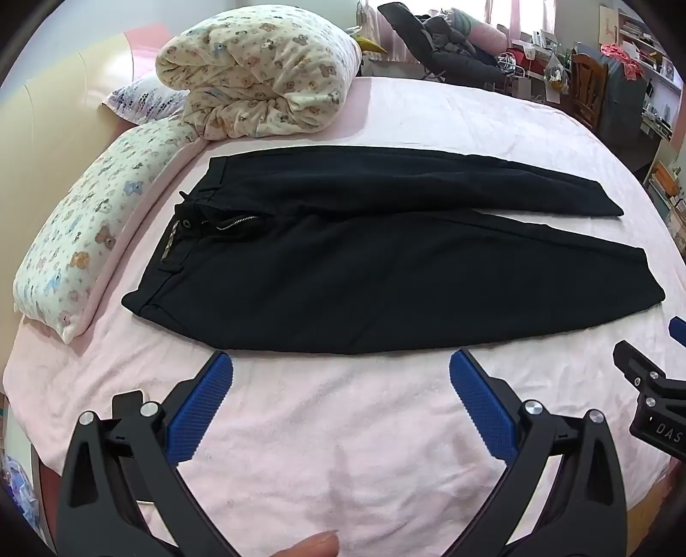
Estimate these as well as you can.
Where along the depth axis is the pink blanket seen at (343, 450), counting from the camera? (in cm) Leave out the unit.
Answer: 19.5
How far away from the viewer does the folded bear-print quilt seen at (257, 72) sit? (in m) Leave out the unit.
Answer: 0.418
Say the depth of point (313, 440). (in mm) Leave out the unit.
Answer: 202
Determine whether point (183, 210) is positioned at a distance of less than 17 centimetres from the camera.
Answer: No.
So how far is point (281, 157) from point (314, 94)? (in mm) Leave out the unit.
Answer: 160
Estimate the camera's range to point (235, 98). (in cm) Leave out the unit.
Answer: 49.8
